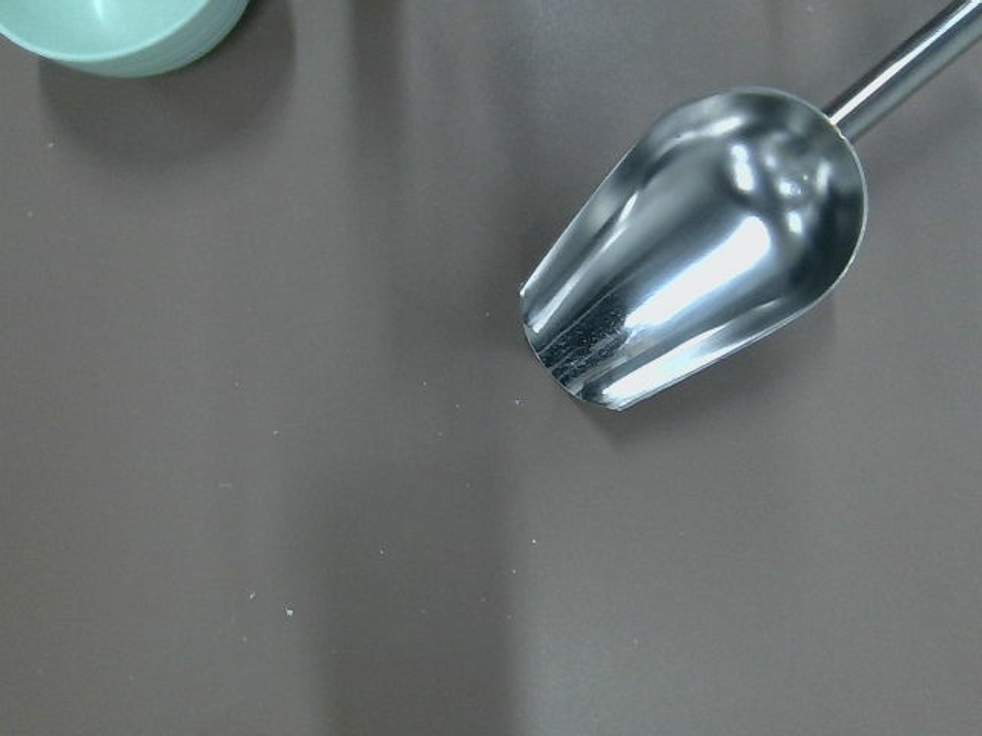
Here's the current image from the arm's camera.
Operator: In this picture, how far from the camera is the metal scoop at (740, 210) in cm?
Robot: I'd estimate 30.0 cm.
